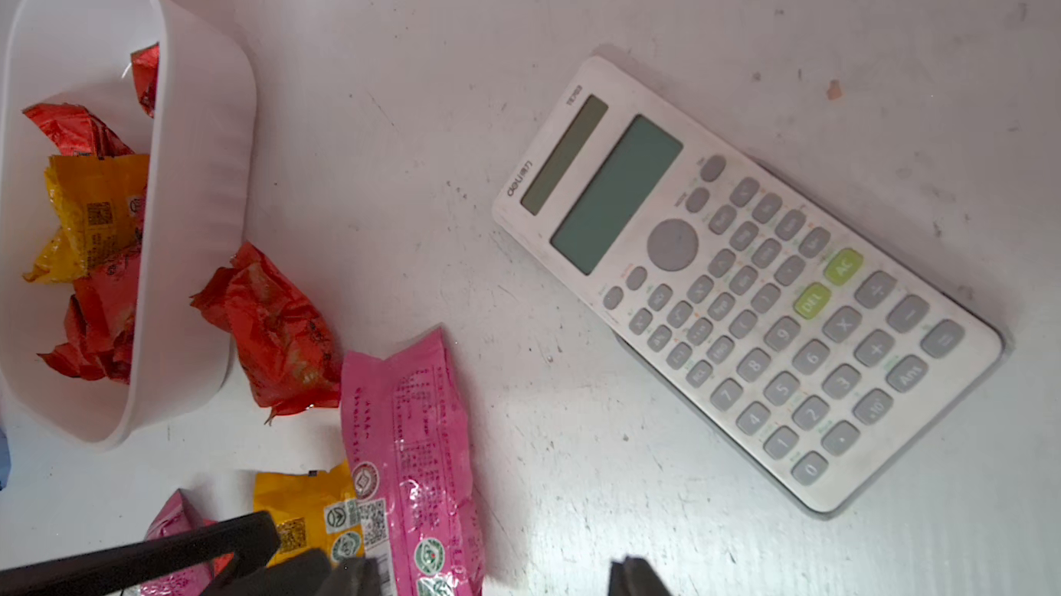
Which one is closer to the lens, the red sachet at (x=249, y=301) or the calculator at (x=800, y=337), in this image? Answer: The calculator is the nearer one.
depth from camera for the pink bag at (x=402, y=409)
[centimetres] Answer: Somewhere near 23.7 centimetres.
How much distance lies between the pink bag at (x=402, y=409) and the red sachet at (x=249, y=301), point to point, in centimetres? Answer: About 10.6 centimetres apart.
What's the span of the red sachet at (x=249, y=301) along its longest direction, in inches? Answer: I make the red sachet at (x=249, y=301) about 3.3 inches.
